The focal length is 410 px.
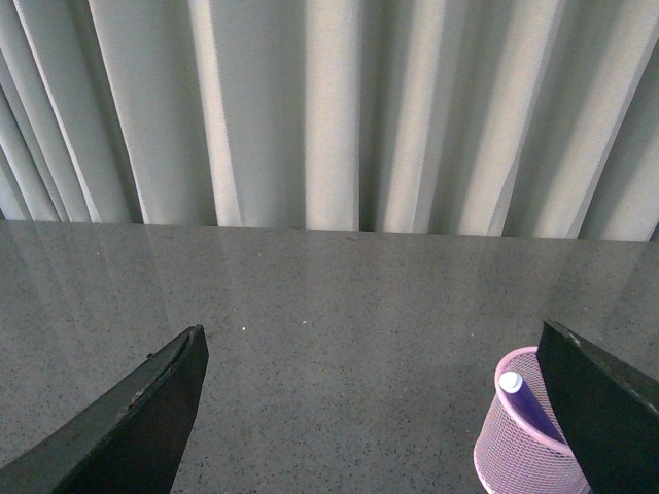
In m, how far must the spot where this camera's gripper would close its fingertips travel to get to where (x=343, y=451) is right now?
0.290

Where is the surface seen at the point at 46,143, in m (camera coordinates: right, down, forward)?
(-0.411, -0.160, 0.592)

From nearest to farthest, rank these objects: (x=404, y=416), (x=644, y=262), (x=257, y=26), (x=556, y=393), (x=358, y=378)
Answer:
1. (x=556, y=393)
2. (x=404, y=416)
3. (x=358, y=378)
4. (x=257, y=26)
5. (x=644, y=262)

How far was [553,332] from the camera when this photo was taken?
9.5 centimetres

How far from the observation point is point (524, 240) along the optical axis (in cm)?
67.3

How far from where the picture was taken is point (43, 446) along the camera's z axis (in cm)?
6.2

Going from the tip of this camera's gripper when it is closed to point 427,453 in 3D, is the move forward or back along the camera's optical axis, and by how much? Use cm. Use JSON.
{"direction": "forward", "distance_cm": 24.9}

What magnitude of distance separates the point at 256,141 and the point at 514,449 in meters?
0.498

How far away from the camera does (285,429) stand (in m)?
0.366

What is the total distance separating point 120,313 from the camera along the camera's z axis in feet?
1.623

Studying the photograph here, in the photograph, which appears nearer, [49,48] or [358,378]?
[358,378]

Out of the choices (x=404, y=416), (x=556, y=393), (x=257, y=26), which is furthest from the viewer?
(x=257, y=26)

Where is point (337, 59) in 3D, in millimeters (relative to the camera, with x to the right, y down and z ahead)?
(10, -249, 526)

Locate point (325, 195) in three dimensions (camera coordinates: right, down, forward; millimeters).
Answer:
(-5, -91, 641)

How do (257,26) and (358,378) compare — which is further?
(257,26)

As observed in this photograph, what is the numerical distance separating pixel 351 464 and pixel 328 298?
0.221 m

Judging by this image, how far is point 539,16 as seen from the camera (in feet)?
1.616

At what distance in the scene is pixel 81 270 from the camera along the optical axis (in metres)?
0.571

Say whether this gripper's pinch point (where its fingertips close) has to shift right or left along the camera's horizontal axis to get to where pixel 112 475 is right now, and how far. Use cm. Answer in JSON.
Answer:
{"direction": "left", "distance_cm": 4.3}

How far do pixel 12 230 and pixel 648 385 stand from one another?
2.703 ft

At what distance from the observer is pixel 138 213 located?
2.345 ft

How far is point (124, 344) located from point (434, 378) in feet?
1.101

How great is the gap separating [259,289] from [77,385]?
8.88 inches

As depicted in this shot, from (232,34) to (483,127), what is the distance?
14.56 inches

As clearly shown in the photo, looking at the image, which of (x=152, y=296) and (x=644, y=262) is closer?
(x=152, y=296)

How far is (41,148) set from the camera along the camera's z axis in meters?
0.597

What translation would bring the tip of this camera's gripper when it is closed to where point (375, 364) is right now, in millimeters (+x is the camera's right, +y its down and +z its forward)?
(40, 96, 331)
